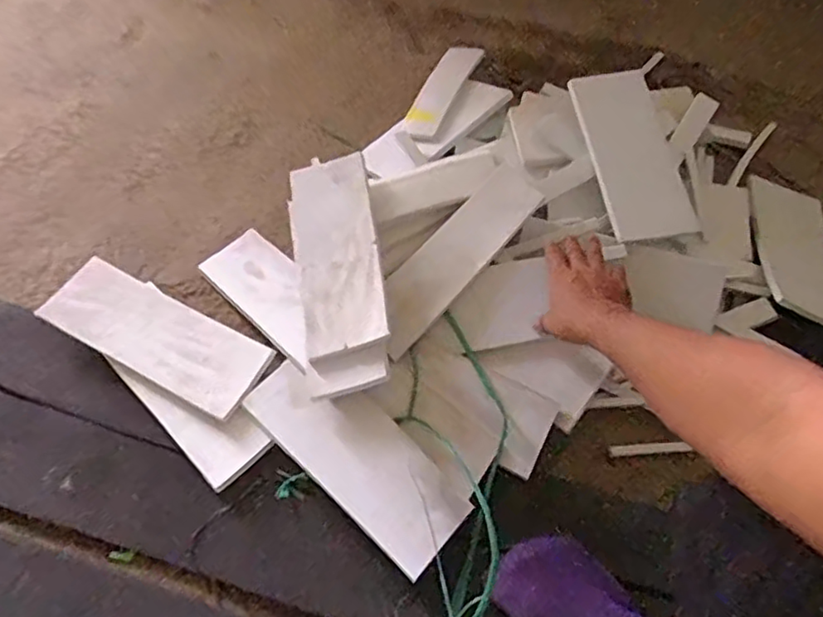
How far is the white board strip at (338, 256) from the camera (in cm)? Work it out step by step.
Edges: (323, 162), (349, 351)
Real span ≈ 24.7 cm
Span in the image = √((349 - 323)² + (351 - 162)²) = 191 px
Focal length ≈ 620 px
Distance = focal length × real span / span in the image = 620 × 24.7 / 191 = 80.2 cm
